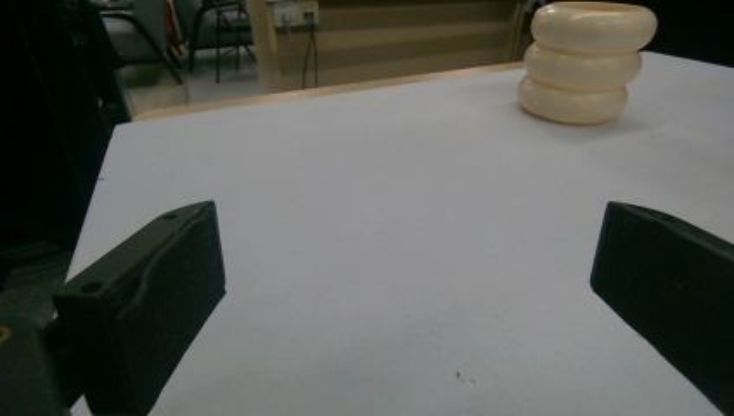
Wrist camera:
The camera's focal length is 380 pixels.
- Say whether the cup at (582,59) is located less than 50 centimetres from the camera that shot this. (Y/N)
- Y.
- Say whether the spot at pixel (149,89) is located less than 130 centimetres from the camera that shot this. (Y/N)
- N.
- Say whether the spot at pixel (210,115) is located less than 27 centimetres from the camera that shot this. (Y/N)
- N.
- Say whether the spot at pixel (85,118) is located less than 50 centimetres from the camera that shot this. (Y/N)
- N.
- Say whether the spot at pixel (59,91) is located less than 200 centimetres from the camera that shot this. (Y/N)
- Y.
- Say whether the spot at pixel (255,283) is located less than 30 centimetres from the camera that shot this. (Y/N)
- Y.
